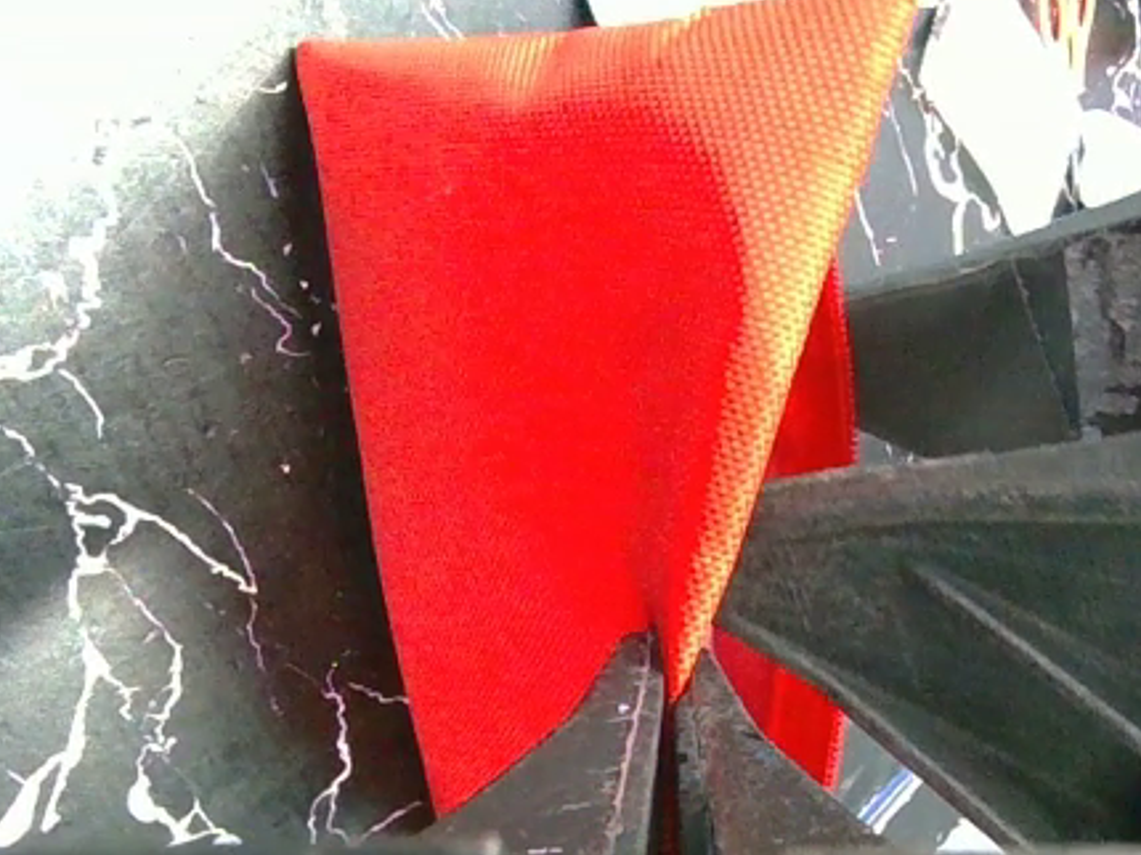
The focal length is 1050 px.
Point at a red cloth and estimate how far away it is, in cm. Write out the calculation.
Position in the image: (585, 221)
Edge pixels: (606, 30), (682, 687)
Span in the image = sqrt((682 - 606)^2 + (687 - 30)^2) = 661 px
Real span ≈ 8.7 cm
Distance from the camera = focal length * real span / span in the image = 1050 * 8.7 / 661 = 13.8 cm
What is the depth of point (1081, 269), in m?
0.165
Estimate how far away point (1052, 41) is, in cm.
38.5
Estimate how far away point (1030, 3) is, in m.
0.373
